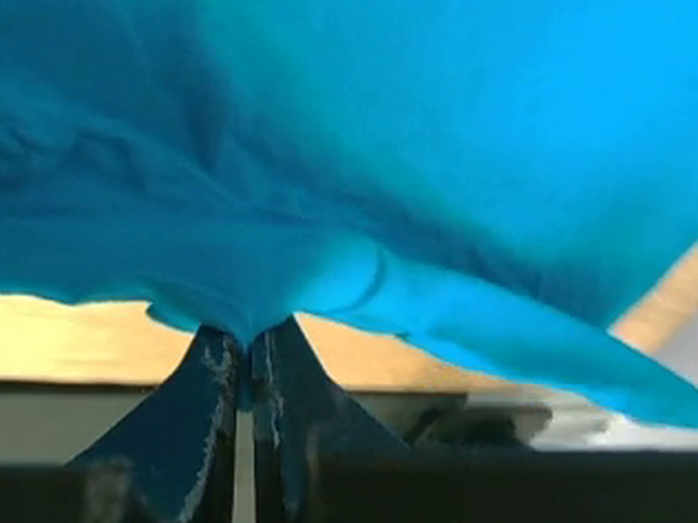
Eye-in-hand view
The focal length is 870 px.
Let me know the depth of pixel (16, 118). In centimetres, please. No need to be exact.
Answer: Roughly 21 cm from the viewpoint.
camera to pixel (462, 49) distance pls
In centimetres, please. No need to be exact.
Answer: It's about 31 cm away.
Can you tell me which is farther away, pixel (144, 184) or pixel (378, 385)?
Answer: Probably pixel (378, 385).
